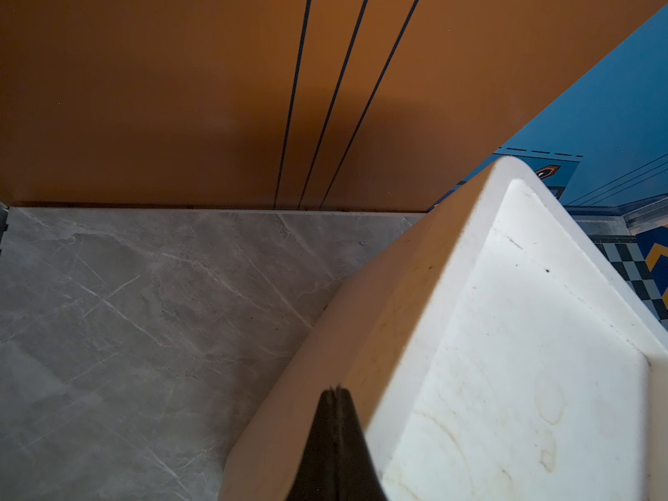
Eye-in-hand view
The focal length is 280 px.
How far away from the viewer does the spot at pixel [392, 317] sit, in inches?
around 5.3 in
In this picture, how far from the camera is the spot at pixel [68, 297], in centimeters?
around 31.6 cm
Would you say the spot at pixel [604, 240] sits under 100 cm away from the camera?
yes
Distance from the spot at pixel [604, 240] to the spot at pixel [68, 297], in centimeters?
around 88.3 cm
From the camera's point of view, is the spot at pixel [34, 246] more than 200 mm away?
yes
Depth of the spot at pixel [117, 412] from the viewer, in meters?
around 0.298 m
